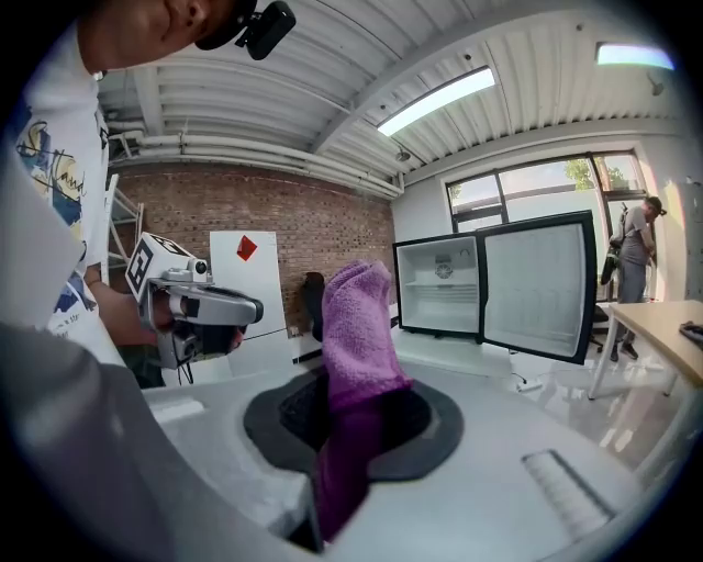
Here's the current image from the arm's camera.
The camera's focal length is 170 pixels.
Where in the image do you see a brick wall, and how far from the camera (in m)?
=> <274, 220>, 1.68 m
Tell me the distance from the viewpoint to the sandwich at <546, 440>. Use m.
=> Not in the image.
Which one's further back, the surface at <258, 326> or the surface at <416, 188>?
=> surface at <416, 188>
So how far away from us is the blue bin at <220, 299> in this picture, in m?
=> Blue bin not visible.
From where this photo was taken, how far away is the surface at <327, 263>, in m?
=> 2.15
